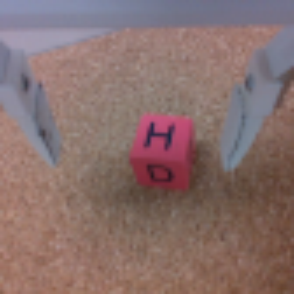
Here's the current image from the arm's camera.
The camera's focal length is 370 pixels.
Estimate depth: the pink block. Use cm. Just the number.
22.4

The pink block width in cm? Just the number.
3.7

